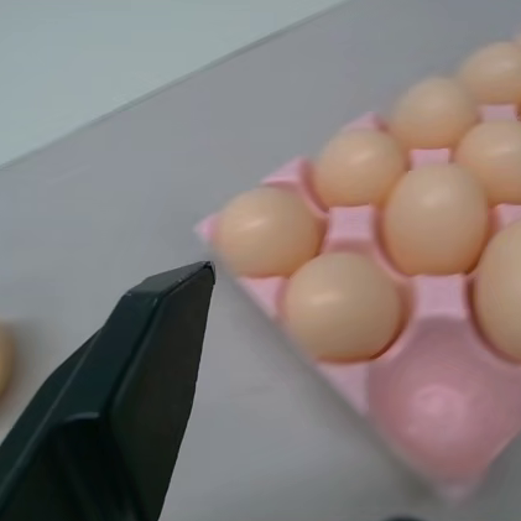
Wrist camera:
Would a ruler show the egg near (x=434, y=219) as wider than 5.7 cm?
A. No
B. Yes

A.

